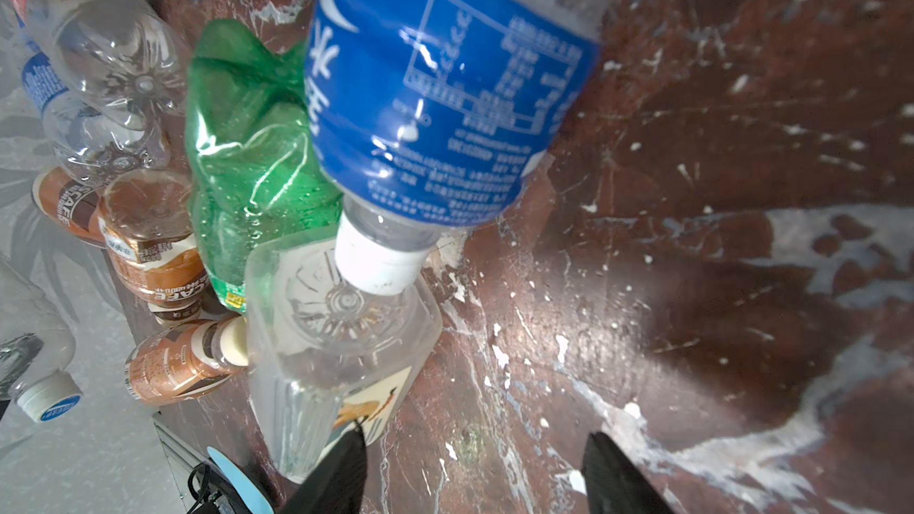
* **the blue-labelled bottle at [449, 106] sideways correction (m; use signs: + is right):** -0.003
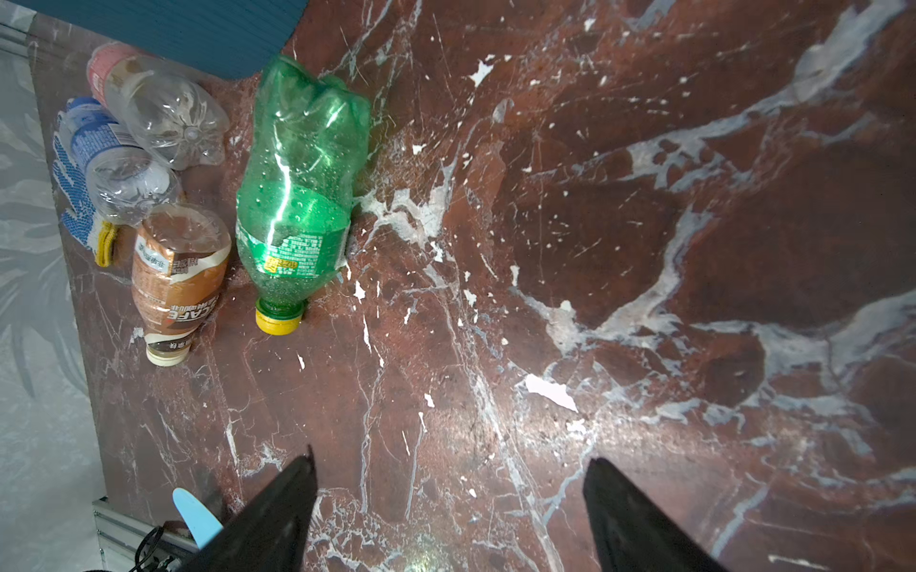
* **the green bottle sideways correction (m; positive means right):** -0.073
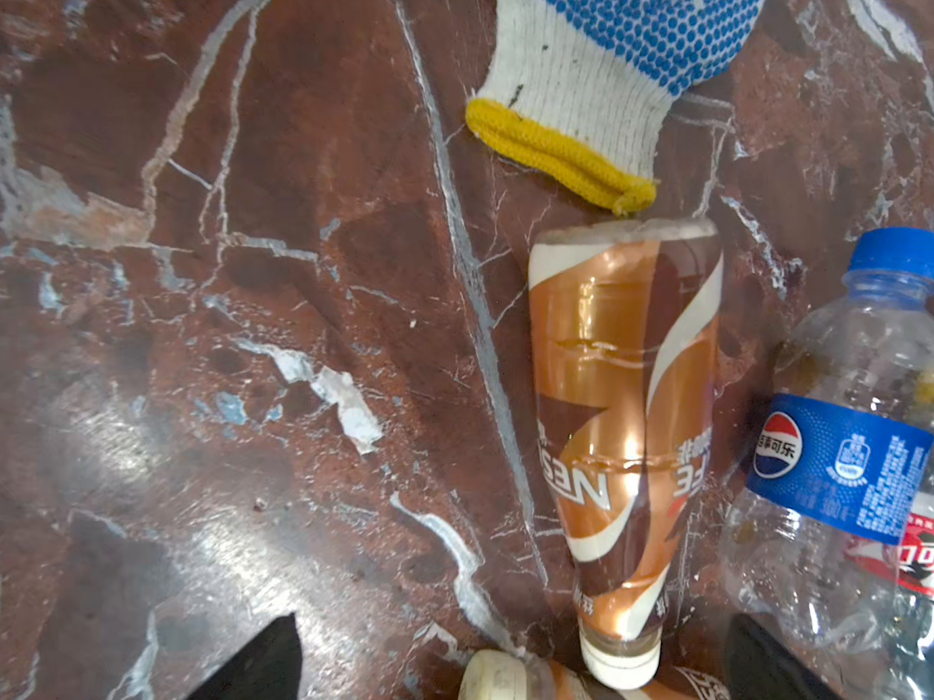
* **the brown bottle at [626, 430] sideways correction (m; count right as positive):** +0.035
